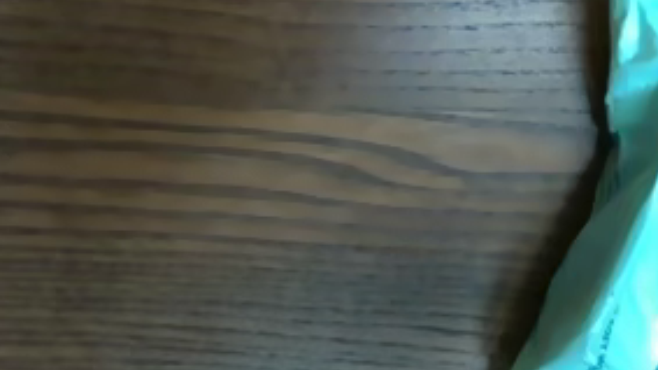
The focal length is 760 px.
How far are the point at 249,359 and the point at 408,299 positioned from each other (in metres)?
0.045

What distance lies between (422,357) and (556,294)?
4.3 cm

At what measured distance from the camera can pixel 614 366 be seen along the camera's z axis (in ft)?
0.550

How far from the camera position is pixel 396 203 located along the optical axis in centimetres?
19.3

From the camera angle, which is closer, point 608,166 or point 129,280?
point 608,166

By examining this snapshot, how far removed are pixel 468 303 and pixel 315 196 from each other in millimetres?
49

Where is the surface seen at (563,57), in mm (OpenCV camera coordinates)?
(57, -31, 179)

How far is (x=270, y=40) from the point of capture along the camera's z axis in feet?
0.607

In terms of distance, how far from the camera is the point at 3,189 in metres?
0.200

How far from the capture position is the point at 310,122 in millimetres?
189

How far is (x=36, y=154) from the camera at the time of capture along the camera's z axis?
0.197 meters

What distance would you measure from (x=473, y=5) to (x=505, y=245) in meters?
0.061

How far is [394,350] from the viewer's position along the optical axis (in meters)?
0.203

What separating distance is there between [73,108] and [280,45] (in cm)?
5.1

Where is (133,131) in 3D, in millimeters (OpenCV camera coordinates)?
(-46, -13, 194)

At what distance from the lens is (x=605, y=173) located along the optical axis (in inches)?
7.22

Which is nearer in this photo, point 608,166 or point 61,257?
point 608,166

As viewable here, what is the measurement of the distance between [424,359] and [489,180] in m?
0.053

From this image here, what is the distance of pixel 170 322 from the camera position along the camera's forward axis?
0.676 feet

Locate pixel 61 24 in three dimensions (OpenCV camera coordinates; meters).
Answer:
(-0.060, -0.037, 0.189)
